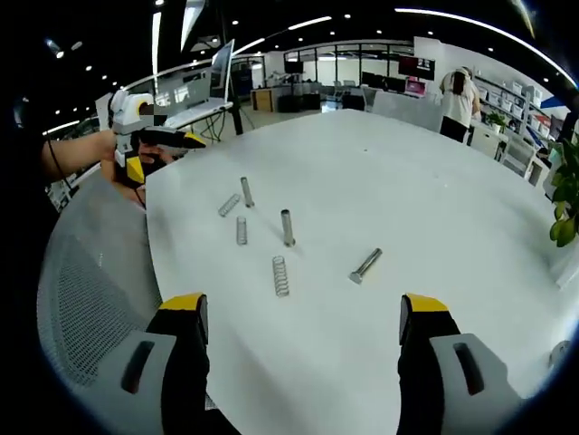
Input: distance camera the spot at pixel [140, 149]
Use centimeters. Just the number.
Output: 25.3
Input: distance camera the spot at pixel [240, 149]
Use centimeters. Just the number.
Output: 57.0
Input: distance camera the spot at pixel [272, 204]
Use centimeters. Just the number.
Output: 34.6
Input: distance camera the spot at pixel [222, 228]
Use centimeters. Just the number.
Output: 30.0
